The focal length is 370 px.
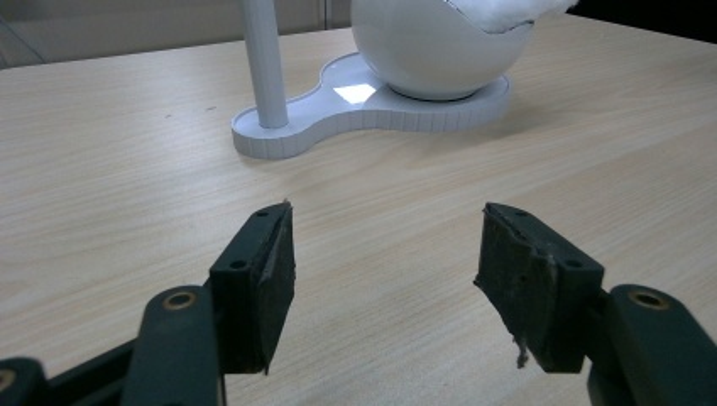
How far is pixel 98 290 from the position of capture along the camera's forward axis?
0.496 ft

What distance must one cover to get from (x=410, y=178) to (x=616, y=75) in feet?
1.014

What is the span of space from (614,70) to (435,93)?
10.35 inches

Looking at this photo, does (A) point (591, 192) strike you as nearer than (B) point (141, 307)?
No

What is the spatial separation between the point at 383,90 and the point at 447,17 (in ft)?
0.272

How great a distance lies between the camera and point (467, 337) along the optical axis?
0.450 ft

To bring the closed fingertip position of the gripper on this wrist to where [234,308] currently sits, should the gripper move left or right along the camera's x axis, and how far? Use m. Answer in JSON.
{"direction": "left", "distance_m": 0.033}

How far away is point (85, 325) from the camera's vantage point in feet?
0.452

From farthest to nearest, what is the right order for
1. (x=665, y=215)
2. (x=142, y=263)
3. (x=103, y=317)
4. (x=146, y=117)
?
(x=146, y=117), (x=665, y=215), (x=142, y=263), (x=103, y=317)

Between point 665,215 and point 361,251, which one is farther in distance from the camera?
point 665,215

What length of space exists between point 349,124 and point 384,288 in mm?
146

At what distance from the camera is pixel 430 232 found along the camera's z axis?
0.184 meters

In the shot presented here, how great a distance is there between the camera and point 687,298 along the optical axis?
0.153m

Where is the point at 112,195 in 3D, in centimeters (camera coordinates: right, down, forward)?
(-13.8, -0.4, 20.4)

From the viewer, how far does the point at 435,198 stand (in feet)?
0.677

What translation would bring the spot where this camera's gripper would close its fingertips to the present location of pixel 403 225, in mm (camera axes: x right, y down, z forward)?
(13, 4, 74)

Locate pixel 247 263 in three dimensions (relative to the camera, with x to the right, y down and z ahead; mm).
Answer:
(-21, 11, 69)

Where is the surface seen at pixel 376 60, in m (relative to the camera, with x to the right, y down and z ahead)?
(0.013, -0.102, 0.262)

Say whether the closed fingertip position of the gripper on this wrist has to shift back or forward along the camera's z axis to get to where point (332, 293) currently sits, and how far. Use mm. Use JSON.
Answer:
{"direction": "forward", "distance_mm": 39}

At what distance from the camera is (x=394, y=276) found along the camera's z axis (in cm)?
16.1

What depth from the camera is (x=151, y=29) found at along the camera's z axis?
1281 millimetres

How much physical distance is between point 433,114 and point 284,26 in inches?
56.22

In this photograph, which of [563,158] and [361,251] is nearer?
[361,251]

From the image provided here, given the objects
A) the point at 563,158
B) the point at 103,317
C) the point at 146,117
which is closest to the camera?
the point at 103,317

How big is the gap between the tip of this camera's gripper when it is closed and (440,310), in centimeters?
5.4

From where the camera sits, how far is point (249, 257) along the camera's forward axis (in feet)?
0.233

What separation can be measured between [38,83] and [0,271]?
0.266 m
